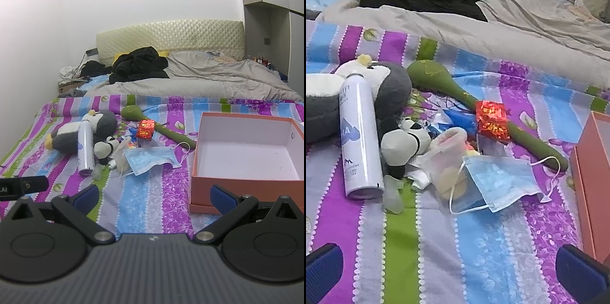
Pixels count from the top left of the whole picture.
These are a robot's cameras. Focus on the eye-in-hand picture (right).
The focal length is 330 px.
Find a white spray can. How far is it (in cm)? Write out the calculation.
Position in the image: (360, 141)
Edge pixels: (341, 138), (377, 134)
Size in pixels = √((377 - 341)² + (138 - 134)²) = 36 px
Physical size ≈ 5.8 cm
Depth = focal length · physical size / size in pixels = 330 · 5.8 / 36 = 53.2 cm
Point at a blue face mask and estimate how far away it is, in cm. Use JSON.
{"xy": [500, 181], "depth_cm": 50.1}
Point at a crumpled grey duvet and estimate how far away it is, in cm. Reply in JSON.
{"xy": [539, 23], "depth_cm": 112.4}
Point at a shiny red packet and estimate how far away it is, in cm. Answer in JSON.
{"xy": [491, 119], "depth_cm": 57.7}
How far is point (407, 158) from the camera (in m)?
0.54
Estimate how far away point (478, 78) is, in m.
0.81
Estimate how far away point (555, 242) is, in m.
0.48
